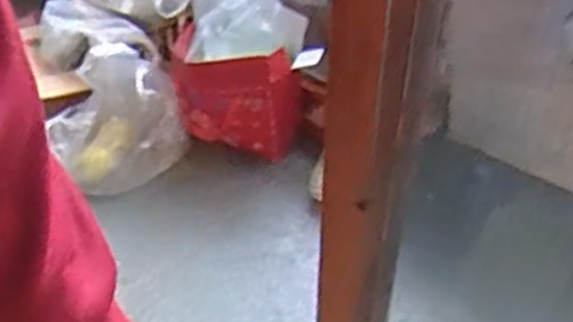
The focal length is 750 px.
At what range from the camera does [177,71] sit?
154.6 centimetres

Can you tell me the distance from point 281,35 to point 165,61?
25.3cm

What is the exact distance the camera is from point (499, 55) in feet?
4.580

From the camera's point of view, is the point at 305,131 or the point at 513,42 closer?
the point at 513,42

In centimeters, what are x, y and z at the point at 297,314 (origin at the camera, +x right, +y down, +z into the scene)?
(2.0, 28.3, 140.0)

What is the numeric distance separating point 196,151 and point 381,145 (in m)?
1.233

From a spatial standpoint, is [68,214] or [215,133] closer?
[68,214]

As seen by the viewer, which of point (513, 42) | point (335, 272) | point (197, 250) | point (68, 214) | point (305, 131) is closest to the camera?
point (68, 214)

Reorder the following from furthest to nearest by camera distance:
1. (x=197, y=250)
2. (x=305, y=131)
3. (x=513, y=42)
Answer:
(x=305, y=131), (x=197, y=250), (x=513, y=42)

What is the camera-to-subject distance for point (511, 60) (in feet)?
4.532

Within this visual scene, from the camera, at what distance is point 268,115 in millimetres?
1585

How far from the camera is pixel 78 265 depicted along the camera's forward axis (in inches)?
11.92

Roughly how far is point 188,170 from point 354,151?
1.197 metres

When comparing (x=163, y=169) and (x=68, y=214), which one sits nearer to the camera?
(x=68, y=214)

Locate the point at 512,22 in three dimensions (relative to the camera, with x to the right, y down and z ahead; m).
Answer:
(0.398, -0.244, 1.316)

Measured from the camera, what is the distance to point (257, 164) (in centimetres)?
161.3

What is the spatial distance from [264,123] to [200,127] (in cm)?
14.2

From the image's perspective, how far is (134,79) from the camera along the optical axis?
5.124 feet

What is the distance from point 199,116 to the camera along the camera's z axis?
159.8 cm

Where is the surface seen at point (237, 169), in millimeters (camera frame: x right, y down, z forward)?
(-105, 18, 1605)

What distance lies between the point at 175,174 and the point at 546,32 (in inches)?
31.05

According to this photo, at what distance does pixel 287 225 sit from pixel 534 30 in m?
0.594

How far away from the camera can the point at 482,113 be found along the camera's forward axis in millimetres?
1533
